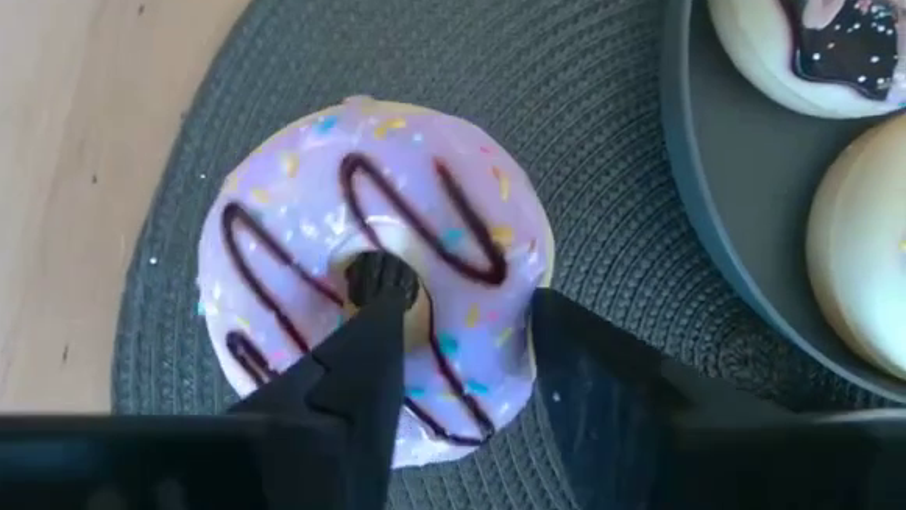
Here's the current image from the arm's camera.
[request] L/R offset to the dark plate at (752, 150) from the tips, in mm?
[reply] 93mm to the right
[request] Estimate how much forward motion is left before the fingertips come level with the dark plate. Give it in mm.
[reply] about 56mm
